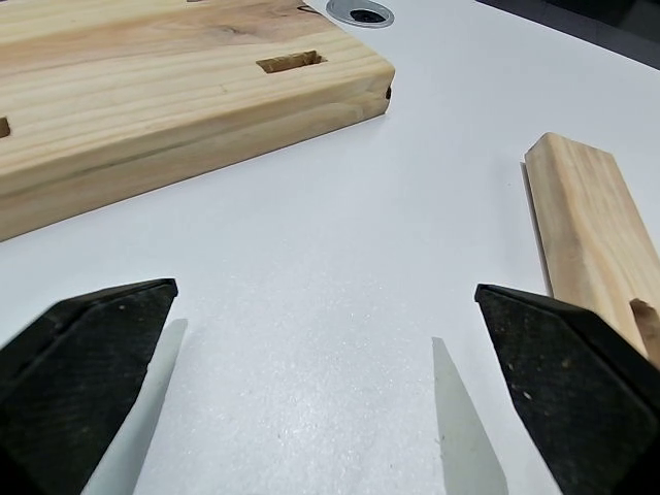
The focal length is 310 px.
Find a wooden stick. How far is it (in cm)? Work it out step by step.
Location: (601, 258)
Opposite edges: (545, 261), (649, 239)
Apparent size = √((649 - 545)² + (261 - 239)²) = 106 px
True size ≈ 4.8 cm
Depth = focal length · true size / apparent size = 310 · 4.8 / 106 = 14.0 cm
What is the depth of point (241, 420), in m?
0.101
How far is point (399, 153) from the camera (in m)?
0.189
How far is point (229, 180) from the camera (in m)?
0.161
